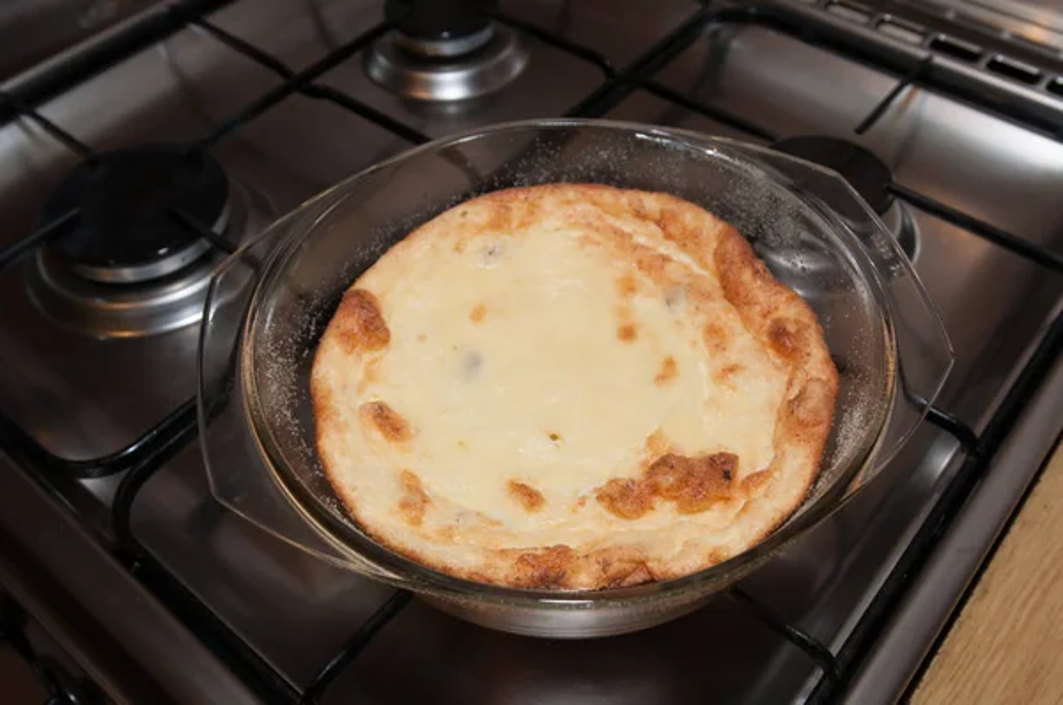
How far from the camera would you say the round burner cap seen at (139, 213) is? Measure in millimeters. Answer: Roughly 635 mm.
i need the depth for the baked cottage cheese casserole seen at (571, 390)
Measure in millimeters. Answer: Roughly 560 mm.
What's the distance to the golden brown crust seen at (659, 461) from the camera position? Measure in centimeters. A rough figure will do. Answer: Roughly 54 cm.
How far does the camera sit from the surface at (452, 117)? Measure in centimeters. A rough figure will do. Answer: Roughly 70 cm.
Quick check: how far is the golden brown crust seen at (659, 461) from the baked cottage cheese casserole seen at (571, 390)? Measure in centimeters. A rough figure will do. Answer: Roughly 5 cm.
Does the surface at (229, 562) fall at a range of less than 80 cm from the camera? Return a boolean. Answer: True
